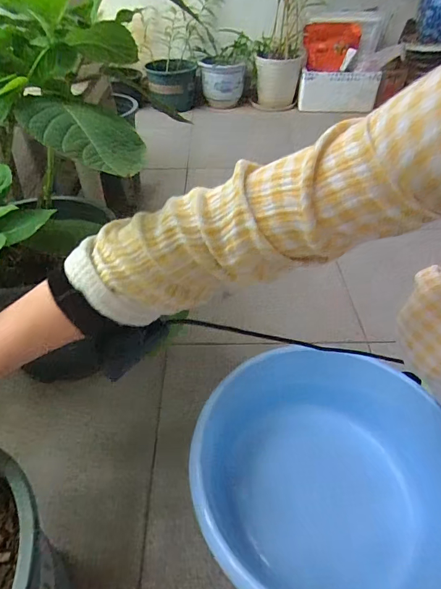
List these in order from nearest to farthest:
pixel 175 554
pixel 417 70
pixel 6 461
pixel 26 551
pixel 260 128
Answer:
1. pixel 26 551
2. pixel 6 461
3. pixel 175 554
4. pixel 417 70
5. pixel 260 128

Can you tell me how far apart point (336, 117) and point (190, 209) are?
1.561m

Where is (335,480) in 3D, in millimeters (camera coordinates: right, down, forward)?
(160, 259, 541)

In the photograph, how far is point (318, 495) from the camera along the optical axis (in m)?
0.535

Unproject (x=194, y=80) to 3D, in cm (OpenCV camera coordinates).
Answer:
(-11.6, -96.7, 175.5)

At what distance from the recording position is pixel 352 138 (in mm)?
230

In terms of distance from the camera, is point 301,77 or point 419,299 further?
point 301,77

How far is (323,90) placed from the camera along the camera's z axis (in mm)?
1562

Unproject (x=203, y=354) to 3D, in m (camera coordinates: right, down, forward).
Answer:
(-0.031, 0.109, 0.702)

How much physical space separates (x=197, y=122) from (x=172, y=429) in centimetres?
152.1

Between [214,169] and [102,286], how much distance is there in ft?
3.810

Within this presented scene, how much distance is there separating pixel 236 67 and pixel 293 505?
5.302ft

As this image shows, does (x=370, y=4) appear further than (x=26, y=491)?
Yes

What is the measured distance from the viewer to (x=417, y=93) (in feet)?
0.672

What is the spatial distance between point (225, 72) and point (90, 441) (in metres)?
1.509

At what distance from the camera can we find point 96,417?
0.643m

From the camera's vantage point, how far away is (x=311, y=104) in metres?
1.604

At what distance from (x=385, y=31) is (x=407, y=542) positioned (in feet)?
5.661

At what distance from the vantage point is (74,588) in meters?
0.470

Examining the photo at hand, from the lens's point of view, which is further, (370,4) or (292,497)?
(370,4)

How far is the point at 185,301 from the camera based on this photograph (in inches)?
12.60

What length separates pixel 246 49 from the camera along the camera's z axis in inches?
63.55

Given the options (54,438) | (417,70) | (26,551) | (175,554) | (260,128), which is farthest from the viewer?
(260,128)
